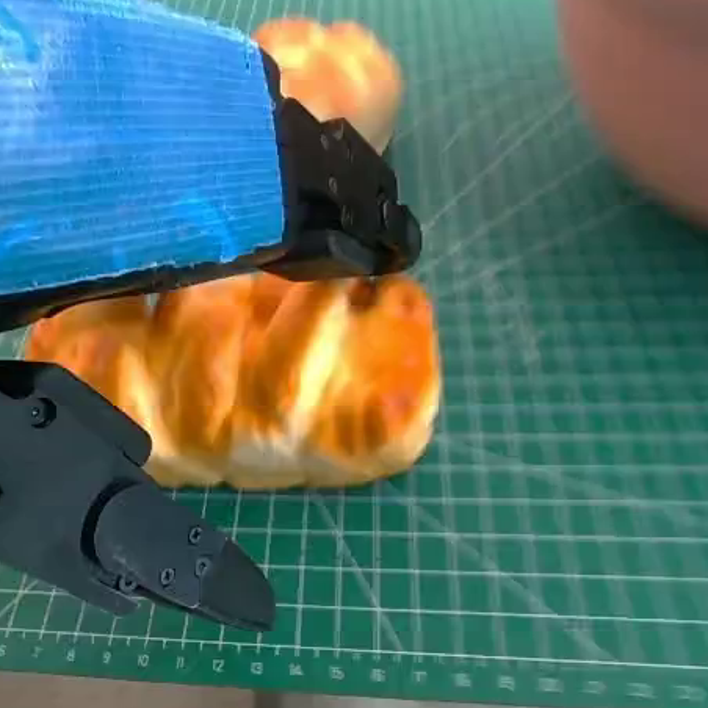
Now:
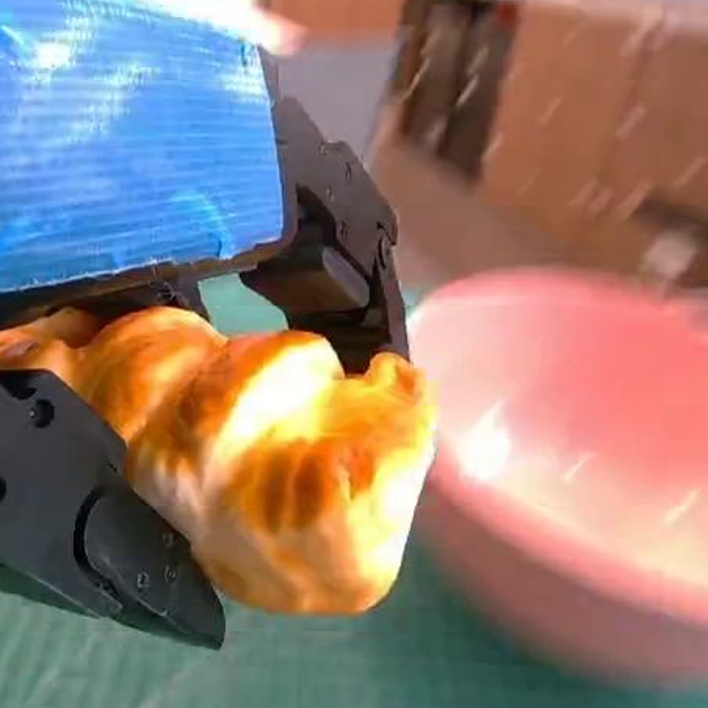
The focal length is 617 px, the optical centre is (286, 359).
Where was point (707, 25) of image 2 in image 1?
out of view
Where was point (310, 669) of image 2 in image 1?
[461, 320]
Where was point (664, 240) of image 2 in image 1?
out of view
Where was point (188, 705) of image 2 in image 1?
hidden
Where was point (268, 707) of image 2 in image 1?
hidden
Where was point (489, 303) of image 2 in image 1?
out of view
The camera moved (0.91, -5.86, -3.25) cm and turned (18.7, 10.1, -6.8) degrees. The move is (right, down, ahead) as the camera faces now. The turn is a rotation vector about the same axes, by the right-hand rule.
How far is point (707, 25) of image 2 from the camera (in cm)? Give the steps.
In image 1: out of view, so can't triangulate
Depth ≈ 159.2 cm
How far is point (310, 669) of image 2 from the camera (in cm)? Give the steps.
In image 1: (461, 320)
Lens distortion: small
Corrected for the turn = (461, 320) rotated by (-18.7, -10.1, 6.8) degrees = (343, 538)
Disparity in y = 538 - 669 = -131 px
Pixels from centre = 538 - 359 = 179 px
Depth = (focal length · move down - pixels from centre · move ahead) / disparity = (617 · (-5.86) - 179 · (-3.25)) / (-131) = (-3615.62 - (-581.75)) / (-131) = -3033.87 / (-131) = 23.2 cm
